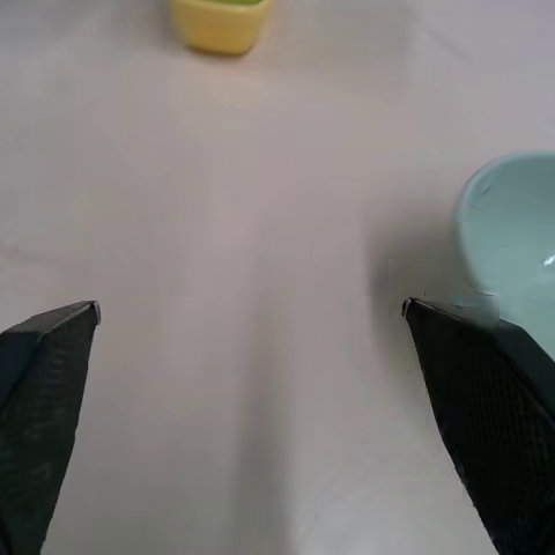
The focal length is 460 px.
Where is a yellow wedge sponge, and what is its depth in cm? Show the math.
Pixel: (221, 28)
Edges: (176, 27), (260, 27)
Size in pixels = 260 - 176 = 84 px
Actual size ≈ 5.3 cm
Depth = focal length * actual size / size in pixels = 460 * 5.3 / 84 = 29.0 cm
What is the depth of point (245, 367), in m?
0.19
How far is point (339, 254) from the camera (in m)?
0.23
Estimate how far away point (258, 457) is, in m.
0.17
